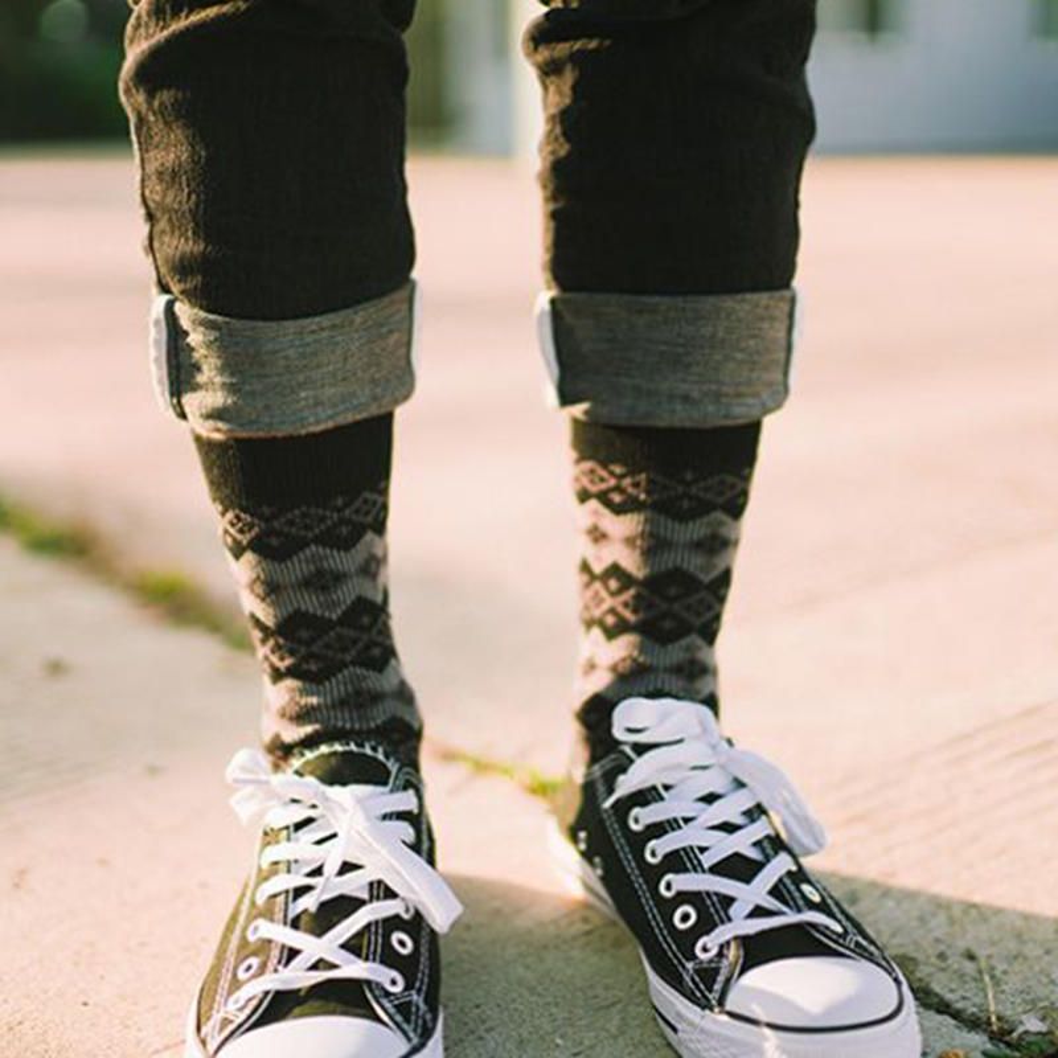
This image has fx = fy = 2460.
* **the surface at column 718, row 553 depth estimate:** 1.4 m
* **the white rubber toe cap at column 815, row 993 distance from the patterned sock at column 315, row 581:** 0.3 m
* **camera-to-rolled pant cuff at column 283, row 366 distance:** 1.3 m
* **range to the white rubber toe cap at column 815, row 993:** 1.3 m
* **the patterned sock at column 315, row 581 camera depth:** 1.3 m
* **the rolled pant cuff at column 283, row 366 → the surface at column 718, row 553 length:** 0.3 m
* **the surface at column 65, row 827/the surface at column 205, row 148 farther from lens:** the surface at column 65, row 827
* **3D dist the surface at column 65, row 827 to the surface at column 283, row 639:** 0.3 m
